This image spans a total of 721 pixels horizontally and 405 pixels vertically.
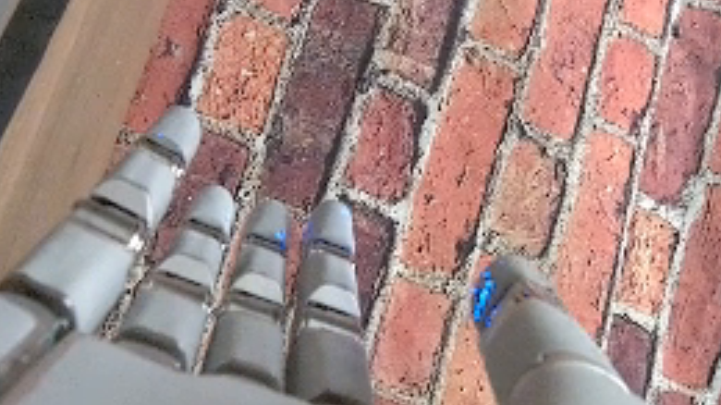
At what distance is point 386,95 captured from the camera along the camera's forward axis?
0.556 meters

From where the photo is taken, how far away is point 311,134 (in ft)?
1.763

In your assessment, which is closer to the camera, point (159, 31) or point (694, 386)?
point (159, 31)

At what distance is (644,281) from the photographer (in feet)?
1.969

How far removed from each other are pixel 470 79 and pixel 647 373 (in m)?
0.299

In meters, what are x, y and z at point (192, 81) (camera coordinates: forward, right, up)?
(0.518, -0.145, 0.094)

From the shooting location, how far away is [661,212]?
0.615m

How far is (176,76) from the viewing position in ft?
1.690

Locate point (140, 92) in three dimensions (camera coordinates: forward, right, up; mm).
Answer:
(505, -187, 84)

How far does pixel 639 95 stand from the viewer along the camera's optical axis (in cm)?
61.8

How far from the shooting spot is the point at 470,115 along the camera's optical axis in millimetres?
570

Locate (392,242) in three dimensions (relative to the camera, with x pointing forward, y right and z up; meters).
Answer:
(0.544, 0.025, -0.034)

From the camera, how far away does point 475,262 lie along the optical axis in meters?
0.559

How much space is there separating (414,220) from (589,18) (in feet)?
0.810

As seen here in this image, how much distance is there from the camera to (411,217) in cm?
55.0

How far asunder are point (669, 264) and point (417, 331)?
0.256 m

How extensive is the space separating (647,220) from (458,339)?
213mm

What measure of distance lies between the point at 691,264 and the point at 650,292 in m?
0.051

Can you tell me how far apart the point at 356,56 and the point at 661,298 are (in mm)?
353
